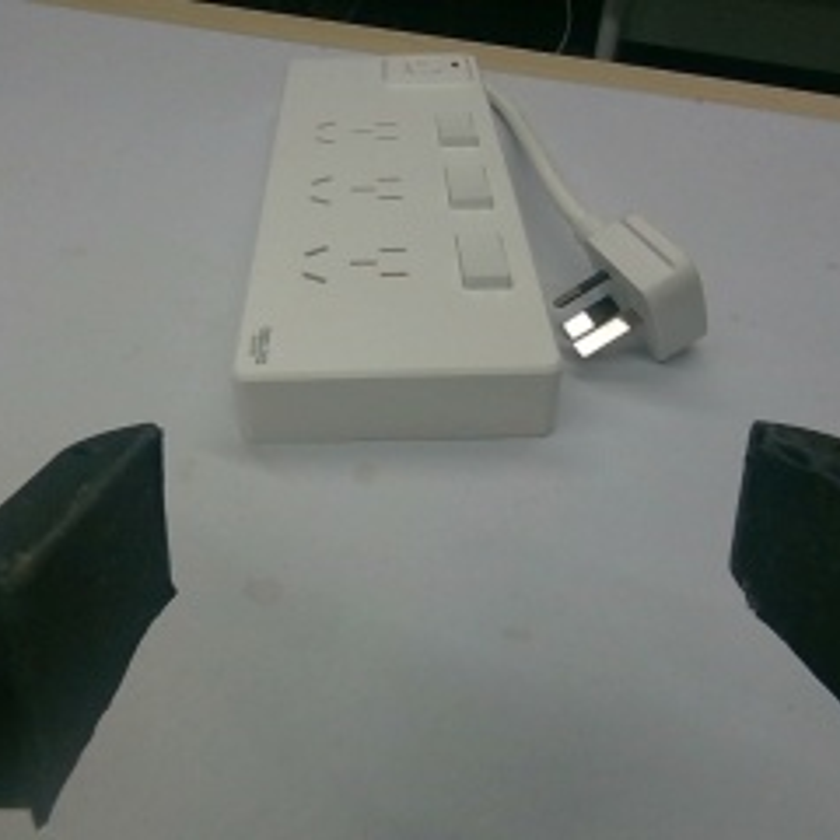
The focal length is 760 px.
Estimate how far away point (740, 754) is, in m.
0.149
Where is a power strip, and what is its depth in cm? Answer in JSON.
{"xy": [393, 341], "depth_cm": 20.3}
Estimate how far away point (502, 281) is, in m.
0.218
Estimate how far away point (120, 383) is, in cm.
23.1
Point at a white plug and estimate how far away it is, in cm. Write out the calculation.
Position in the image: (642, 295)
Endpoints: (575, 288), (701, 288)
Size in the image = 701 - 575 = 126 px
Real size ≈ 3.6 cm
Depth = focal length · real size / size in the image = 760 · 3.6 / 126 = 21.7 cm
